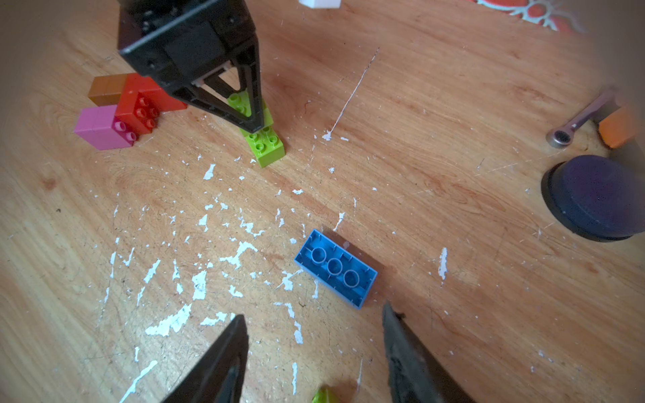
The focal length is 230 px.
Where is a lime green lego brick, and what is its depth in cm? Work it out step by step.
Pixel: (265, 143)
Opposite edges: (253, 152), (279, 138)
Apparent size = √((279 − 253)² + (152 − 138)²) = 30 px
True size ≈ 3.4 cm
Distance = focal length × true size ÷ apparent size = 230 × 3.4 ÷ 30 = 26.1 cm
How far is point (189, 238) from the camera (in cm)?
23.4
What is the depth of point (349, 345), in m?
0.198
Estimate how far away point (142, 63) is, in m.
0.138
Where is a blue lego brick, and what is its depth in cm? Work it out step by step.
Pixel: (330, 263)
Opposite edges: (303, 245), (369, 291)
Apparent size = √((369 − 303)² + (291 − 245)²) = 80 px
True size ≈ 7.4 cm
Distance = focal length × true size ÷ apparent size = 230 × 7.4 ÷ 80 = 21.3 cm
